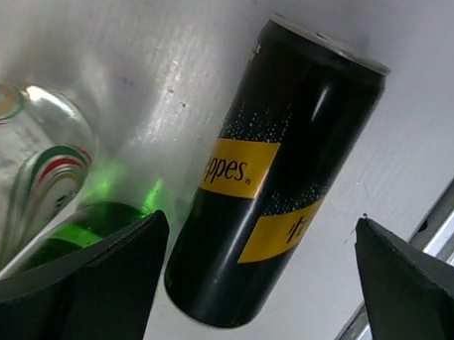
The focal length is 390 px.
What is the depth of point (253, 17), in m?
0.18
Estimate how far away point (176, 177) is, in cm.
21.6
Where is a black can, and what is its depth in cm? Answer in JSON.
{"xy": [307, 96], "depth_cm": 14.3}
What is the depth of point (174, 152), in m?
0.21
